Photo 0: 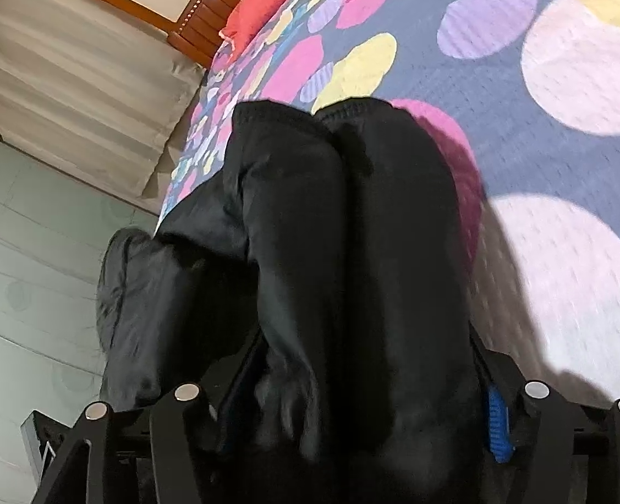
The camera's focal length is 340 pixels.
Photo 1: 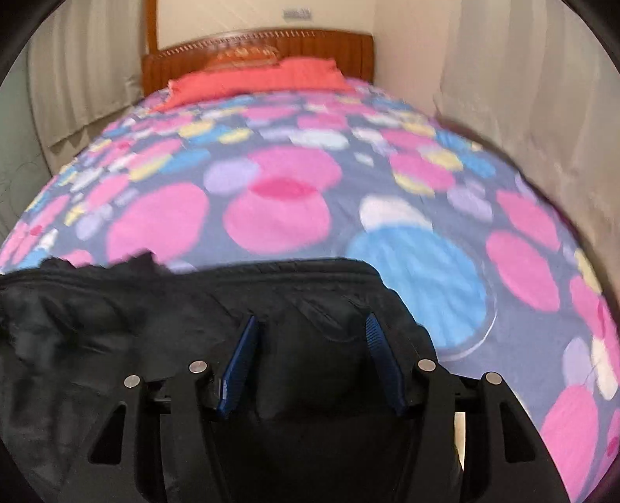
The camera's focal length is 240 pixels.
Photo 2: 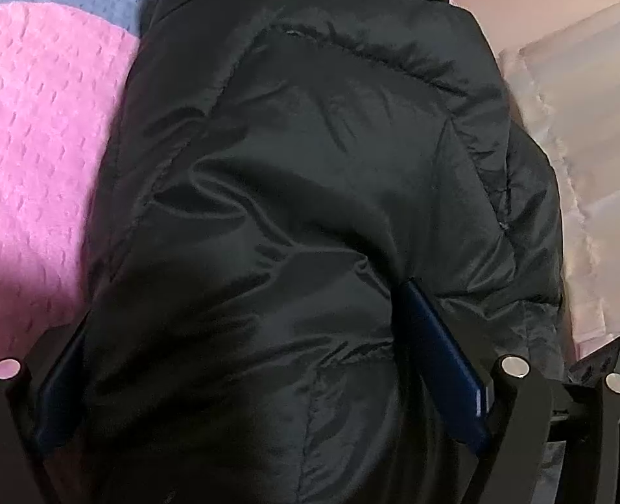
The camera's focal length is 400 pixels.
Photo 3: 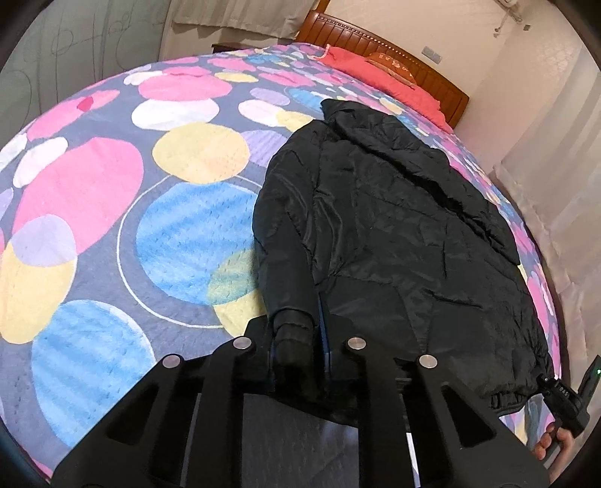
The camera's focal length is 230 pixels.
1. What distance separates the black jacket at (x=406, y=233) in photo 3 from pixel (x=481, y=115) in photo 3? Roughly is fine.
182 centimetres
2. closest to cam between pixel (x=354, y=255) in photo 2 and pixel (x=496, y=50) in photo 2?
pixel (x=354, y=255) in photo 2
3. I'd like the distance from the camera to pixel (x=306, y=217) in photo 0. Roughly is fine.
10 centimetres
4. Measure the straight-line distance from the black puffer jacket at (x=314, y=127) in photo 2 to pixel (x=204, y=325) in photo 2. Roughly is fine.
5 centimetres
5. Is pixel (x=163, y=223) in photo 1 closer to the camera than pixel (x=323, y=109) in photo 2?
no
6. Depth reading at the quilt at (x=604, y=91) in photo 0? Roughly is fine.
8 centimetres
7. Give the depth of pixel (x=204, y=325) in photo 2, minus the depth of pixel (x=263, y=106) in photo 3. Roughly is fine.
-25 centimetres
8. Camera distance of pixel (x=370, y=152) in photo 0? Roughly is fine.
12 centimetres
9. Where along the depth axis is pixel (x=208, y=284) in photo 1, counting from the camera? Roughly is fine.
15 centimetres
